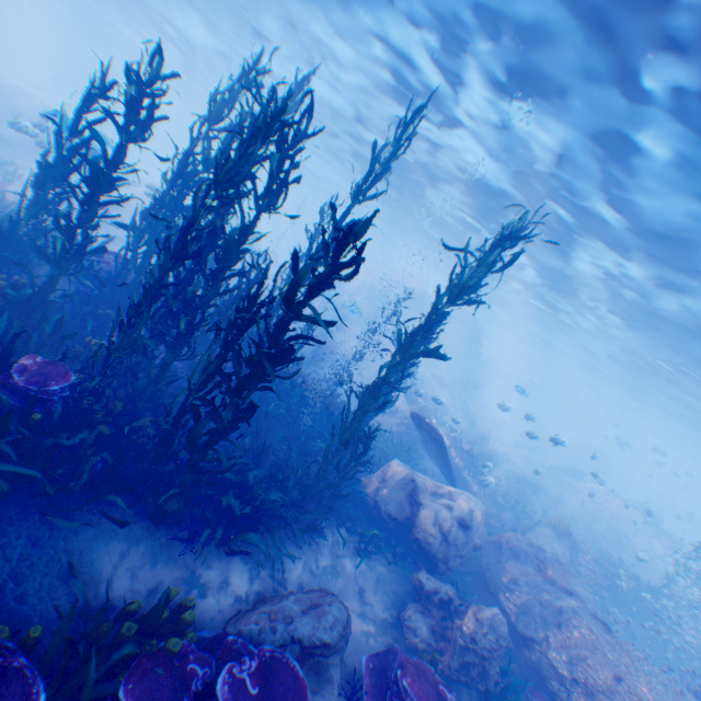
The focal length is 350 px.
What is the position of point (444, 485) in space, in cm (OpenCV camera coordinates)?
(280, 404, 1048)

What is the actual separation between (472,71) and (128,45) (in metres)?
50.2

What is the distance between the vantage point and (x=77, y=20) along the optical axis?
47.7 meters

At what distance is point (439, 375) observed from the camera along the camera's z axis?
32688mm

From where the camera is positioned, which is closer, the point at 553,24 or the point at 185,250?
the point at 185,250

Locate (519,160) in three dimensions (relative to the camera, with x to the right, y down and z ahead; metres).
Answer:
(6.78, -7.61, 14.04)

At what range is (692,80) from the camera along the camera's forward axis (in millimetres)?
7672

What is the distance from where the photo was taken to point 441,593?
7613 millimetres

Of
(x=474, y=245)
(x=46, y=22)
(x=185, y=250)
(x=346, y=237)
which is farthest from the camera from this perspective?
(x=46, y=22)

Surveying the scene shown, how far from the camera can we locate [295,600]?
18.5 ft

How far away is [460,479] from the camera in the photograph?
15.8 meters

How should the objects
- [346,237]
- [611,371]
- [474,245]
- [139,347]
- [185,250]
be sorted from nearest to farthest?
[346,237]
[185,250]
[139,347]
[474,245]
[611,371]

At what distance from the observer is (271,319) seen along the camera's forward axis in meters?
7.99

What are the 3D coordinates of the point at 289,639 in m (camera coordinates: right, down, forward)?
(-0.90, 4.25, 5.16)

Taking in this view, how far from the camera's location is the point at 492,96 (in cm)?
1188

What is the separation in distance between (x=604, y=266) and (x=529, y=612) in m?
16.1

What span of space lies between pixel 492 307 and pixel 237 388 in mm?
44130

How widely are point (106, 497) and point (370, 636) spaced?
18.0 feet

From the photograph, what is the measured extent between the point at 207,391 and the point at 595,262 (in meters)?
19.6

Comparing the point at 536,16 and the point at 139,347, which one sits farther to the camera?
the point at 536,16

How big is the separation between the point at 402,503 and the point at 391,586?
1.93 meters

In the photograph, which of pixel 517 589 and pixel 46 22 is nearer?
pixel 517 589

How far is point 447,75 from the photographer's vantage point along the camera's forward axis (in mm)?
12297
